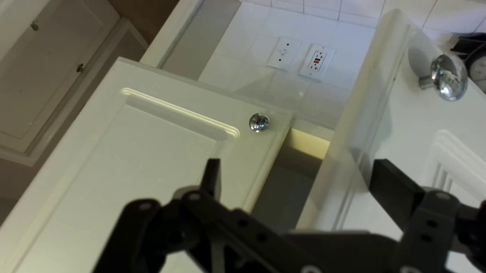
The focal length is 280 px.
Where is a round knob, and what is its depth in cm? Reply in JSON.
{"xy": [259, 120], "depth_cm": 41.1}
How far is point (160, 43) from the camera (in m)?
0.922
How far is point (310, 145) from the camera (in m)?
0.471
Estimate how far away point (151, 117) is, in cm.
46.9
